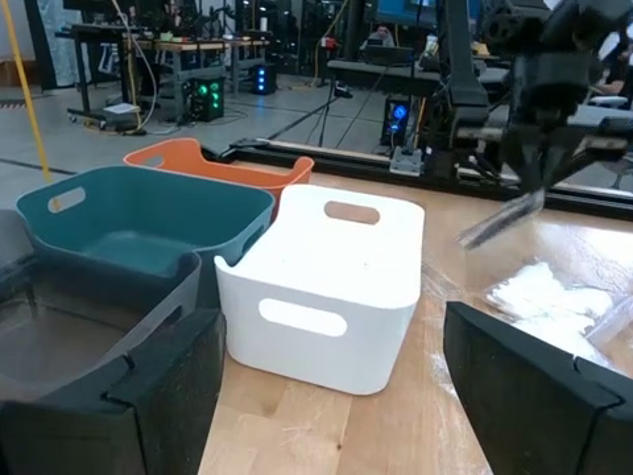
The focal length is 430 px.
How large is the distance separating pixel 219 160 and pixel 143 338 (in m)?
0.544

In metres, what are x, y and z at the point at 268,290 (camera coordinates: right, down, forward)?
(-0.031, 0.034, 0.273)

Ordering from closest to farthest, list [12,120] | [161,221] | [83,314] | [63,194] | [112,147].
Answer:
[83,314] → [63,194] → [161,221] → [112,147] → [12,120]

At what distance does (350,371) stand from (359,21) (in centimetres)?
130.3

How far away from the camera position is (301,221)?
17.41 inches

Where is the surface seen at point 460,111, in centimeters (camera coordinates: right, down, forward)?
(16.2, -14.2, 49.0)

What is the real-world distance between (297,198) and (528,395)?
373mm

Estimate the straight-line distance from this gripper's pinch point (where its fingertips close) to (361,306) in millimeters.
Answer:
154

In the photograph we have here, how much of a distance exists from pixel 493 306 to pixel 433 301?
0.060 meters

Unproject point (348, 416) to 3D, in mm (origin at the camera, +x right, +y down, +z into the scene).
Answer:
(21, 119, 285)

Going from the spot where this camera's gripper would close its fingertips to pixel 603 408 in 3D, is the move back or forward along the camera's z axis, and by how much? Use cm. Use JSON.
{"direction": "back", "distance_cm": 4.9}

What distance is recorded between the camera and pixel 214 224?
17.61 inches

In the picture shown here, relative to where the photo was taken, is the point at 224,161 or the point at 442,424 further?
the point at 224,161

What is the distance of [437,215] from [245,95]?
542.3 centimetres

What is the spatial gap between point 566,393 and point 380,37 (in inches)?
55.88

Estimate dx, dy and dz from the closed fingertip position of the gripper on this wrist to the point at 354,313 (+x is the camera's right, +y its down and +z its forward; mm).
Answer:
(19, 26, 154)

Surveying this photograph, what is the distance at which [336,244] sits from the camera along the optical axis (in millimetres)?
456

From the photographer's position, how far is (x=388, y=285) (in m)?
0.435

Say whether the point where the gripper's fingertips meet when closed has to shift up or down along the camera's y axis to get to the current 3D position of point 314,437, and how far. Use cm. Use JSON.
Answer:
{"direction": "down", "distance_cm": 10.5}

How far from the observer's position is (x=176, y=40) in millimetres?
4320

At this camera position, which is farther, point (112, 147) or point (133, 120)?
point (133, 120)

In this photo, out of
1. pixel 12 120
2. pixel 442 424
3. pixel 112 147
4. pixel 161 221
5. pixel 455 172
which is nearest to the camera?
pixel 442 424

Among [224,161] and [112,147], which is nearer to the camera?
[224,161]

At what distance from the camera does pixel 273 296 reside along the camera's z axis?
274 millimetres

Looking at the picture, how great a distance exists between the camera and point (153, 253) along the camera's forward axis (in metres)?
0.449

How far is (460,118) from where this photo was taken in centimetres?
48.9

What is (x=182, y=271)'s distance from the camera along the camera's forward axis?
0.974ft
